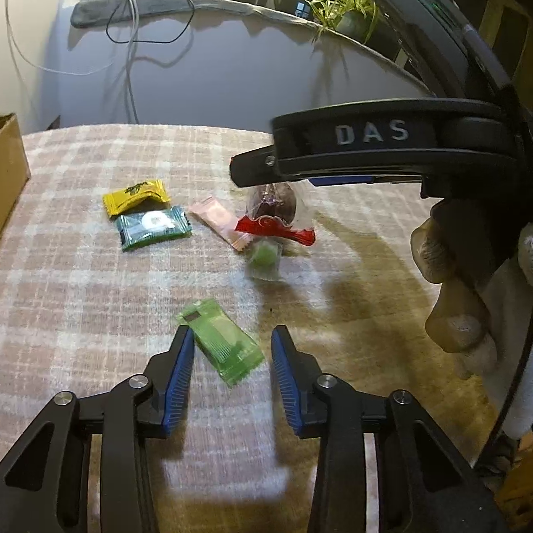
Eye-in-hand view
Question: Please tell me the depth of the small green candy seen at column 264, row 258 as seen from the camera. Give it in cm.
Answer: 16.0 cm.

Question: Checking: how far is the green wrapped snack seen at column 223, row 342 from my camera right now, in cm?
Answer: 12.0 cm.

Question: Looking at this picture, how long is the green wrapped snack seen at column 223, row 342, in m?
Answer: 0.046 m.

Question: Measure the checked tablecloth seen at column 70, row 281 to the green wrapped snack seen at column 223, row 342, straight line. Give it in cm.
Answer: 9.4 cm.

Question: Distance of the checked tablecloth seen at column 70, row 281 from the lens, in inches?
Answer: 5.0 in.

